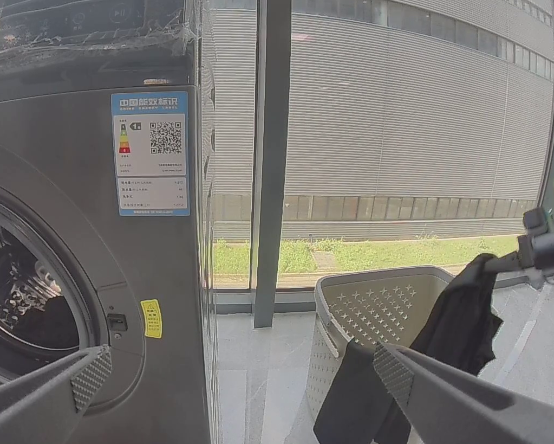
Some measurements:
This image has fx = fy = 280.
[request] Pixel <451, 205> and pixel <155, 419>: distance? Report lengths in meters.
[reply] My estimate is 1.254 m.
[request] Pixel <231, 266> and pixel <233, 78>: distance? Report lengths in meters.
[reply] My estimate is 0.644 m.
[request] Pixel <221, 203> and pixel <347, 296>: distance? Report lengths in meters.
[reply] My estimate is 0.496 m.
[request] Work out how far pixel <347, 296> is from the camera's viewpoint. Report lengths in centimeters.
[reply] Somewhere near 67.7 cm.
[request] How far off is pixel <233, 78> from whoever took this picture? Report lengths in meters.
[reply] Roughly 0.773 m.
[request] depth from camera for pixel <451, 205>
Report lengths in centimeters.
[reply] Estimated at 112.0 cm.
